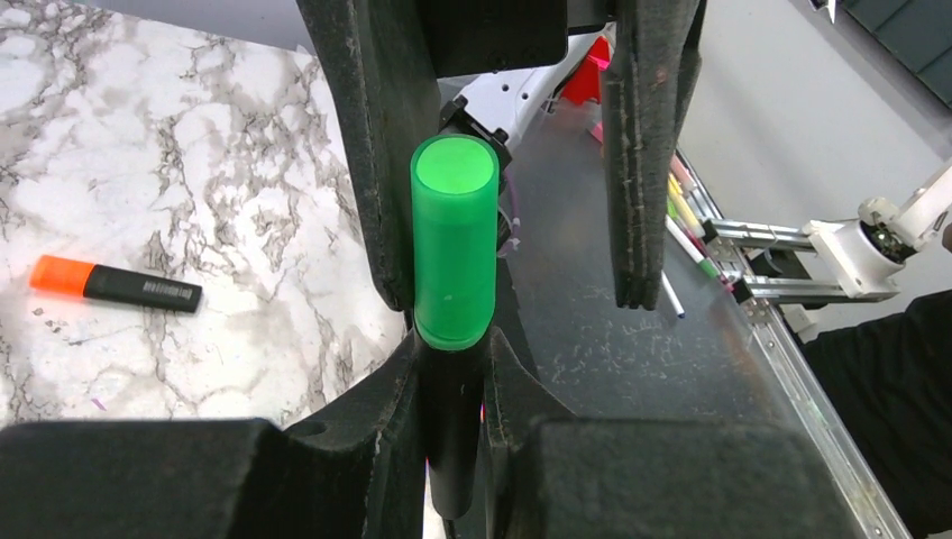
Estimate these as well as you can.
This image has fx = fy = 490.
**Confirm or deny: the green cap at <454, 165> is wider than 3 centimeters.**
nope

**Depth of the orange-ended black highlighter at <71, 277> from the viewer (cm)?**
about 35.2 centimeters

